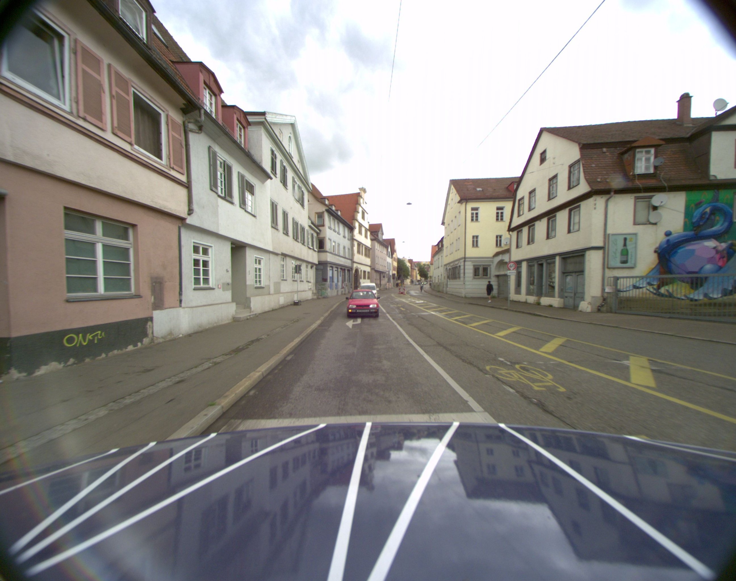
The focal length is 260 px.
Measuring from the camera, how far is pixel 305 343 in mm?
8289

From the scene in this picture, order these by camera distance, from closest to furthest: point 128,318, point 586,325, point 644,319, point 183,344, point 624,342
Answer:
point 128,318
point 183,344
point 624,342
point 586,325
point 644,319

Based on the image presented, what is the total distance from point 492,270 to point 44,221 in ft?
102

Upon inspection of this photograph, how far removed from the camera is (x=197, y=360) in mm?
6164

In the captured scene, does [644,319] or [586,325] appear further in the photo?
[644,319]

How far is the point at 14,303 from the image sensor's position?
14.0 ft

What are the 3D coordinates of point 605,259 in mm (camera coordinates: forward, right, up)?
(14215, 12972, 1867)

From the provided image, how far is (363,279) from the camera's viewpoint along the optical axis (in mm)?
42515

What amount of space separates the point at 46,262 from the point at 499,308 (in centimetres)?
2135

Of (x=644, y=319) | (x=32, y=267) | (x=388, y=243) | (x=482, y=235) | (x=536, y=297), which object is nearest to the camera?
(x=32, y=267)

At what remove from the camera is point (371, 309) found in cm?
1310

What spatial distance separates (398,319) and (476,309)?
8.61 metres

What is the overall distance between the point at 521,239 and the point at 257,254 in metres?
21.6

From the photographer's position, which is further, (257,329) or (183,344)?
(257,329)

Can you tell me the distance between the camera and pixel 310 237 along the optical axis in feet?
80.0

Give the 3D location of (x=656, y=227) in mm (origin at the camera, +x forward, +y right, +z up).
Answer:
(13641, 15128, 3487)

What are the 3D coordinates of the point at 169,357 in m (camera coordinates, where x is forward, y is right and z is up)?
(6.35, -4.90, -1.58)

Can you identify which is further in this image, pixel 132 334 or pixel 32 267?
pixel 132 334

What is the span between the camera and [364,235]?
42877mm

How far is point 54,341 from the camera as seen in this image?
482 cm

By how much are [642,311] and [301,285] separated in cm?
2202

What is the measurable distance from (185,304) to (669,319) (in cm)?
1997

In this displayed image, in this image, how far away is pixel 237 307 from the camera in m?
12.3
